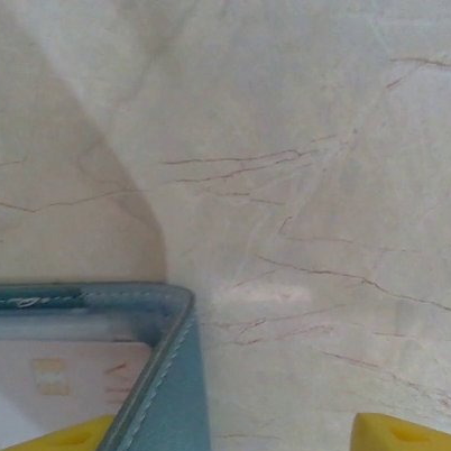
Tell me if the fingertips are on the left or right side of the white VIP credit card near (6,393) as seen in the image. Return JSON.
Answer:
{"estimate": "right"}
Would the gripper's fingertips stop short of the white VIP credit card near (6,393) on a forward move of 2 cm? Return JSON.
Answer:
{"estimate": true}
